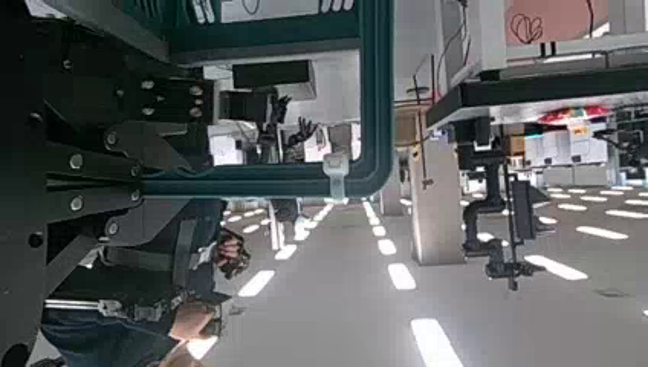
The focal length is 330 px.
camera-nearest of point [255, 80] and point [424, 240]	Point [255, 80]
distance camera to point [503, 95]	1.26 metres
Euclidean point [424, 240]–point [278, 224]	3.90 metres
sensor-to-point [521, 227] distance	4.11 metres
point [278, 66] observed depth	2.44 metres
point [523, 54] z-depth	1.33 metres
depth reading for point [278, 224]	2.64 metres
